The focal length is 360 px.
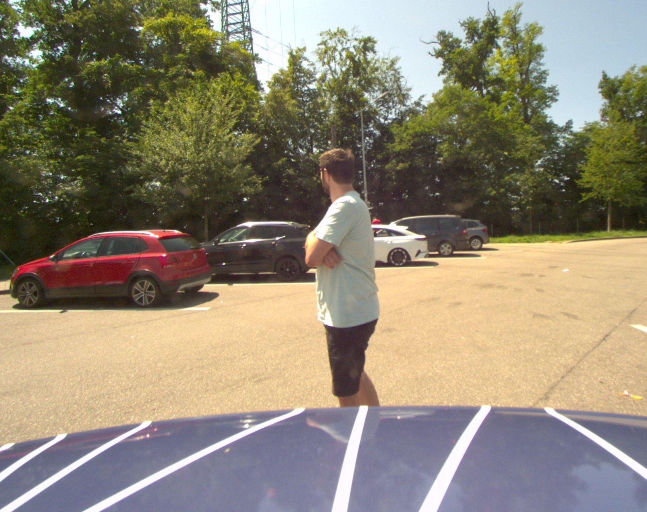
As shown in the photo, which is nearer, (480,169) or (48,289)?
(48,289)

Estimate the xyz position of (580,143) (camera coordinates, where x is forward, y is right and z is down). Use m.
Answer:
(31.57, 25.07, -10.78)

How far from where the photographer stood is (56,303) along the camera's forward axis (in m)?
7.76

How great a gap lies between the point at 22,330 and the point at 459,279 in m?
9.27

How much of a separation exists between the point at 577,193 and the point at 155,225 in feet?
115

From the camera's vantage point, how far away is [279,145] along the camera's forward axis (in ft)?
80.7

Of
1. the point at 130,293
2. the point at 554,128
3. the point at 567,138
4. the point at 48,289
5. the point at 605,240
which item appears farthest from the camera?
the point at 554,128

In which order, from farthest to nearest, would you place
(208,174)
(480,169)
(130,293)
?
1. (480,169)
2. (208,174)
3. (130,293)

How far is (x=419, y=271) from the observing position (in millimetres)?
11289

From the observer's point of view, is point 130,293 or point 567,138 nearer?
point 130,293

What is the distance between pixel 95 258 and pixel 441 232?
36.9ft

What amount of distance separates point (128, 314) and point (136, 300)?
1.61 ft

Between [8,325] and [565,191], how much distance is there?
3895 cm

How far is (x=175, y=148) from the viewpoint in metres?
18.1

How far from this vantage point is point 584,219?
31.4 metres

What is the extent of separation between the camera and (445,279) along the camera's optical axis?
9612 mm

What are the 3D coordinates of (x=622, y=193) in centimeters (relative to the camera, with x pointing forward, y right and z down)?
(2268, 2104, -432)

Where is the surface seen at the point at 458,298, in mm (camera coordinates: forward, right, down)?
(7297, 2856, 878)

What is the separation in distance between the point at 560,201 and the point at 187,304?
35.0 meters

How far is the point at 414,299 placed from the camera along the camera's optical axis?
7541 mm

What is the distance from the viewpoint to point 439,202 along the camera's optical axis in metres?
27.8

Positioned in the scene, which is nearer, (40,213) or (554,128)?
(40,213)

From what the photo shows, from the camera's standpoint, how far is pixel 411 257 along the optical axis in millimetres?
11654
